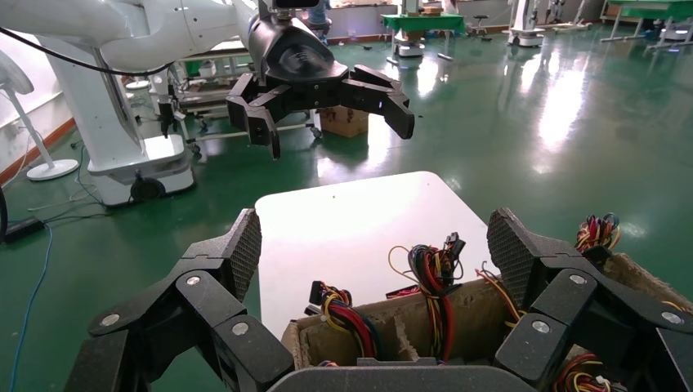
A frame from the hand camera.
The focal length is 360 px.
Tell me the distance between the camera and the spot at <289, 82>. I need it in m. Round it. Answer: 0.3 m
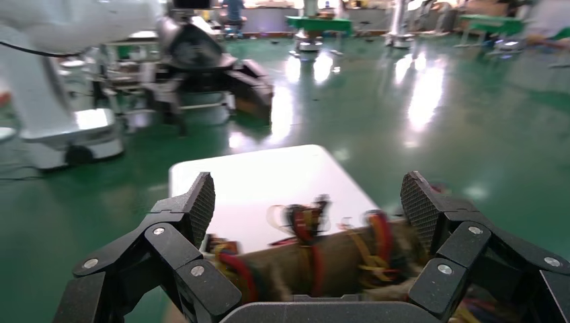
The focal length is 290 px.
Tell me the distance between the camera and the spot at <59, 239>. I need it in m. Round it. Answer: 1.3 m
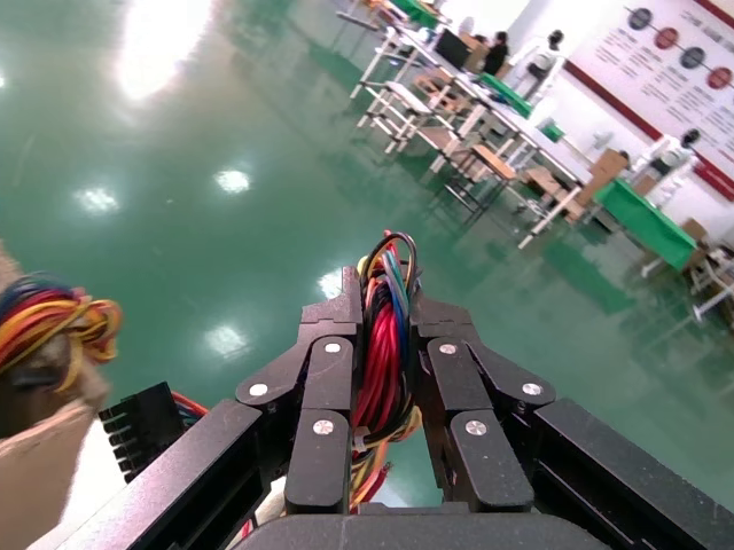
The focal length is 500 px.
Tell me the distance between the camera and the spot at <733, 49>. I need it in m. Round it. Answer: 4.7 m
